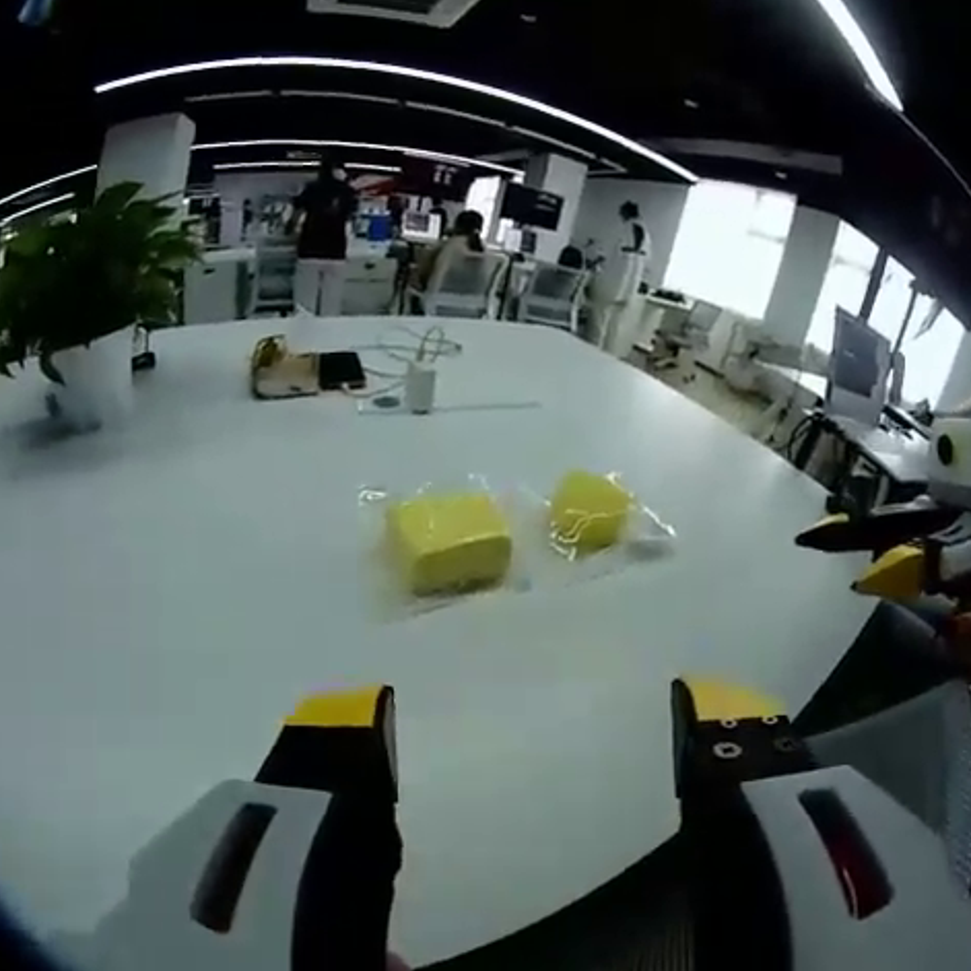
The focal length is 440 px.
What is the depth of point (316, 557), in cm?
32.6
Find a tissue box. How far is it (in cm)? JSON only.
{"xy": [450, 545], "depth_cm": 32.0}
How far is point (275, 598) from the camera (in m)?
0.278
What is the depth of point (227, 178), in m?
3.598
